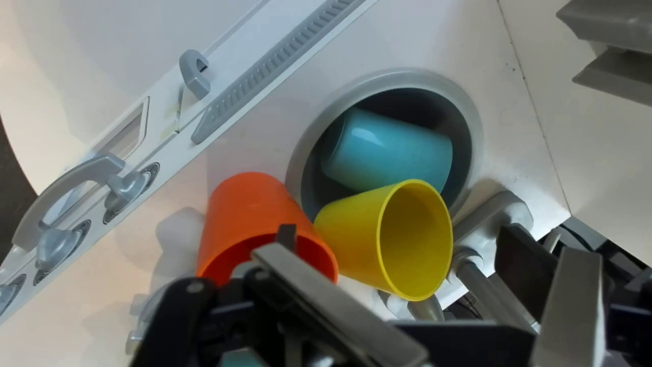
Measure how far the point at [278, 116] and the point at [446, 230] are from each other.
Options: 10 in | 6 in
6 in

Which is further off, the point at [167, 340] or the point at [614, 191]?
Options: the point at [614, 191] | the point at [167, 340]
the point at [614, 191]

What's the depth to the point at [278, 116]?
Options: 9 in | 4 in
9 in

